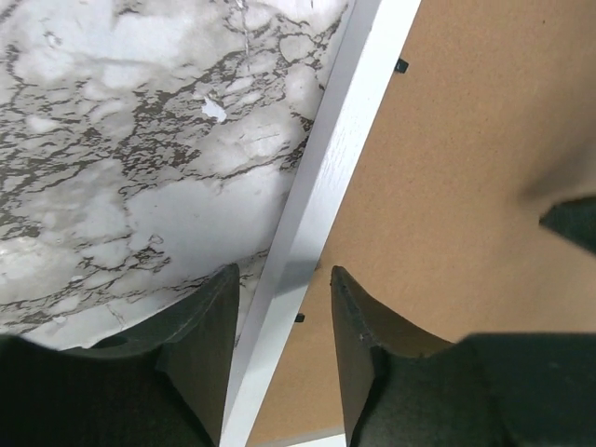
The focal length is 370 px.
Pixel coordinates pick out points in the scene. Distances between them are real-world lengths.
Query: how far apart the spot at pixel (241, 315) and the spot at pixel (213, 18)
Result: about 117 millimeters
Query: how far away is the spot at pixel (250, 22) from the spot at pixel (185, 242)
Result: about 79 millimeters
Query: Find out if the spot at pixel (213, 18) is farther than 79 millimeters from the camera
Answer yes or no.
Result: yes
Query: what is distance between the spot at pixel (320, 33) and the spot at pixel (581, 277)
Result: about 297 millimeters
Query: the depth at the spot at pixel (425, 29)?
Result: about 134 millimeters
